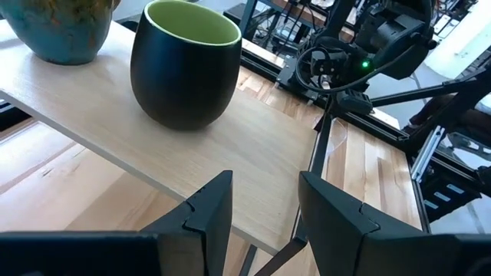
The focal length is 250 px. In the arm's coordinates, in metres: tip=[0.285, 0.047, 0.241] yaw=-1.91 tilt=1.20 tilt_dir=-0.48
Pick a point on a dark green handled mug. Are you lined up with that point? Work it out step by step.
Dark green handled mug: at (188, 42)
Where the gripper would land if it went straight down: (209, 273)
Gap right in the image ≈ -0.058 m
Gap up in the image ≈ 0.124 m
Image right, in the arm's axes = (cos(yaw), sin(yaw)) = (cos(-1.91), sin(-1.91)) = (-0.333, -0.943)
Image up, in the arm's axes = (-sin(yaw), cos(yaw)) = (0.943, -0.333)
Move = gap right × image right + gap up × image up = -0.058 × (-0.333, -0.943) + 0.124 × (0.943, -0.333) = (0.136, 0.013) m
Goal = tip + move = (0.285, 0.047) + (0.136, 0.013) = (0.421, 0.060) m
Distance to move = √(0.136² + 0.013²) = 0.137 m
Lined up (within 0.02 m)? 0.137 ≥ 0.02, so no
